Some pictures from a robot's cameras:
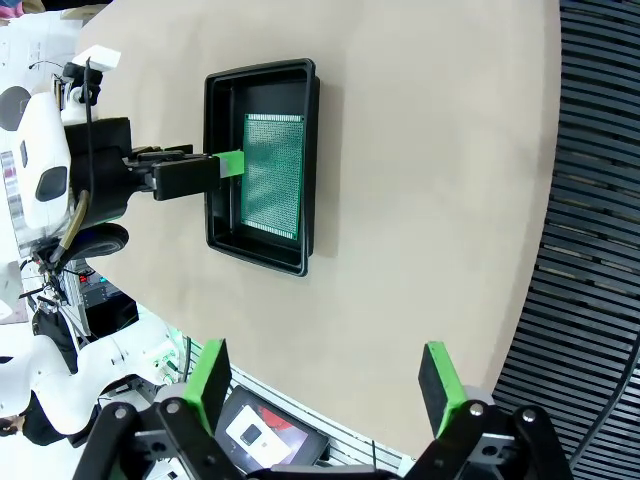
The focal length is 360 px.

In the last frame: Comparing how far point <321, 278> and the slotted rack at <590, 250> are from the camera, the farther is point <321, 278>.
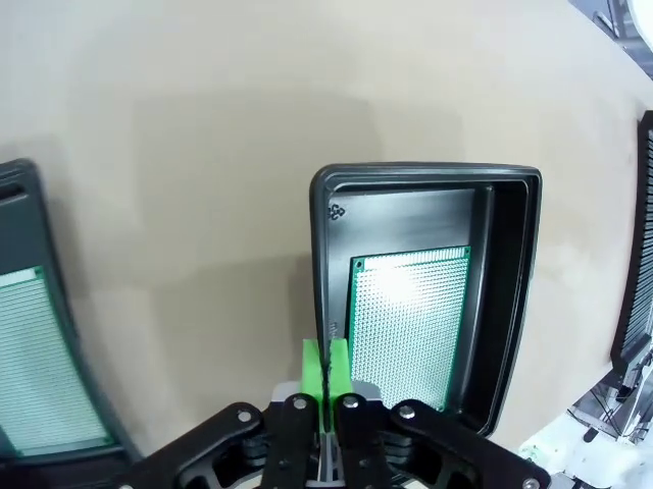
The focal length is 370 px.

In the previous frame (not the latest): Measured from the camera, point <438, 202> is 260 millimeters away.
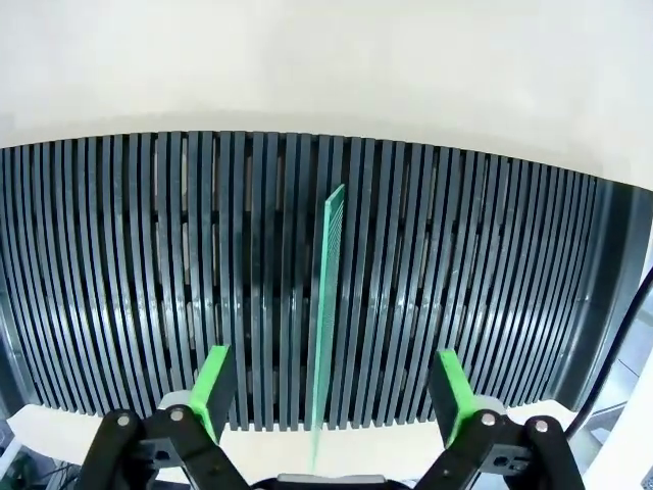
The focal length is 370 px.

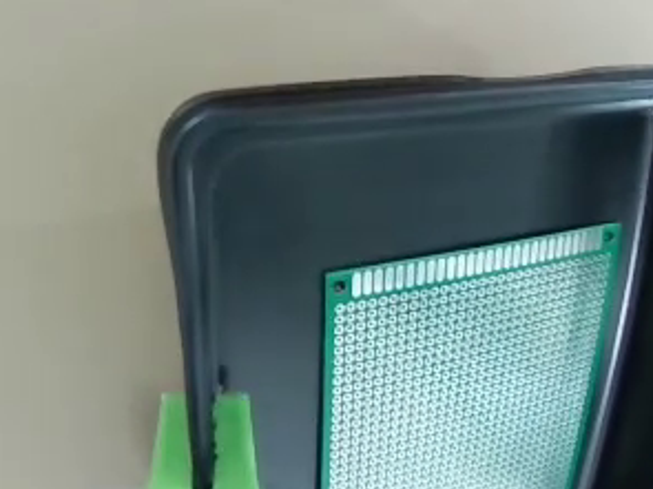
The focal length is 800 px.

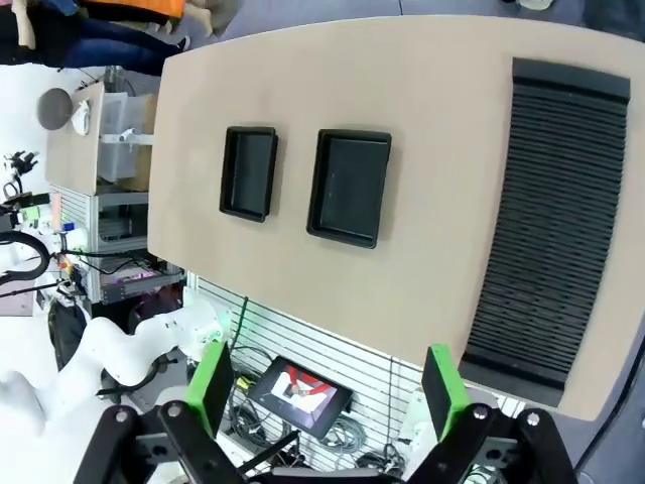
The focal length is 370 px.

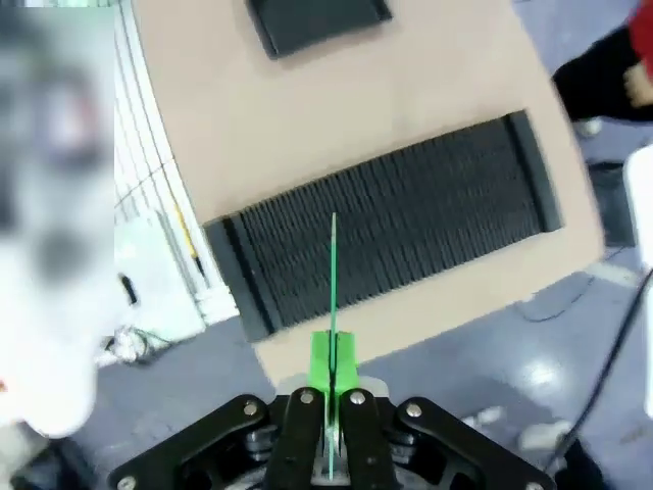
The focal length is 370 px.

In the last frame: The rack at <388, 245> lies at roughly 490 millimeters from the camera.
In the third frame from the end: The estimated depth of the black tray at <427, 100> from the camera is 116 millimeters.
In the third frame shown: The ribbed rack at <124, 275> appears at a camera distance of 174 millimeters.
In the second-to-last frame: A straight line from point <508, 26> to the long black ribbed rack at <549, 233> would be 325 millimeters long.
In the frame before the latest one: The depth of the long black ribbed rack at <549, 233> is 437 millimeters.
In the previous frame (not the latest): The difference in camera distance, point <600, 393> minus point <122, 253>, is -1636 millimeters.
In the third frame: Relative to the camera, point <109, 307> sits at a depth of 181 millimeters.
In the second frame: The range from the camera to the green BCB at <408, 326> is 176 millimeters.
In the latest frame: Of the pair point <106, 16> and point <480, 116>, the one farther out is point <106, 16>.
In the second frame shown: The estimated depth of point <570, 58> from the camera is 319 millimeters.
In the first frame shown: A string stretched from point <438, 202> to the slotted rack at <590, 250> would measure 119 millimeters.
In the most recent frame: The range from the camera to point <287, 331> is 532 millimeters.
